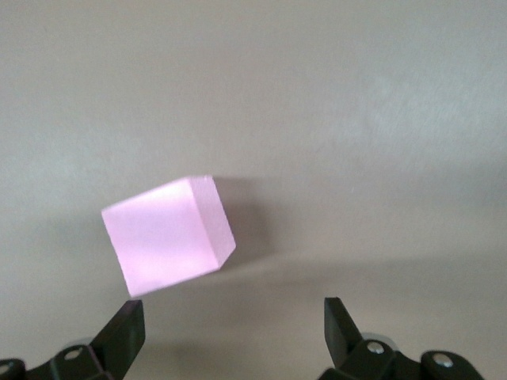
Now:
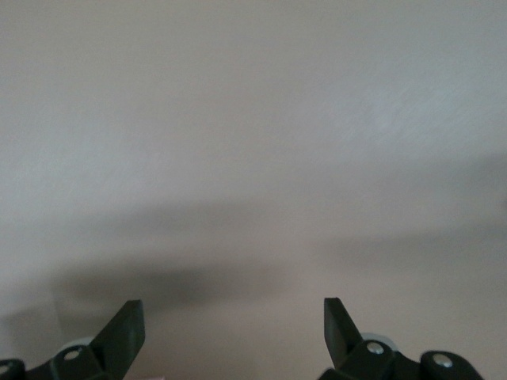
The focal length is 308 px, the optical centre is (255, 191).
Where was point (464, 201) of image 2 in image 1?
[495, 204]
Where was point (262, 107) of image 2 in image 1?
[220, 74]
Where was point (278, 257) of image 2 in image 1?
[239, 273]
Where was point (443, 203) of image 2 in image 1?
[464, 207]
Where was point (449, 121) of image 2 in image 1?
[474, 92]
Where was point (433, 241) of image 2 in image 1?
[450, 259]
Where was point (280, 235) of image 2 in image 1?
[243, 244]
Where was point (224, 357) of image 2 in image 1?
out of view
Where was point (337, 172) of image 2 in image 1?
[317, 162]
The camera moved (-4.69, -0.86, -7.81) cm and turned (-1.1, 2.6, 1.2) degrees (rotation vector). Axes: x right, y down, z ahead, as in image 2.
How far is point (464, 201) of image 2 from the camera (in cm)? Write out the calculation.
Same point in image 1: (495, 204)
Lens distortion: small
Without the rotation = (495, 204) rotated by (1.1, -2.6, -1.2) degrees = (473, 193)
Shift in x = 473 - 464 = 9 px, too small to triangulate
Estimated depth ≈ 30.4 cm
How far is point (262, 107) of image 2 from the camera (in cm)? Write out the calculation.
Same point in image 1: (220, 74)
Lens distortion: small
Without the rotation = (220, 74) rotated by (1.1, -2.6, -1.2) degrees = (203, 67)
Shift in x = 203 - 262 = -59 px
Pixels from centre = 203 - 255 = -52 px
Depth = (focal length × move right - pixels from centre × move ahead) / shift = (308 × (-4.69) - (-52) × (-7.81)) / (-59) = (-1444.52 - 406.12) / (-59) = -1850.64 / (-59) = 31.4 cm
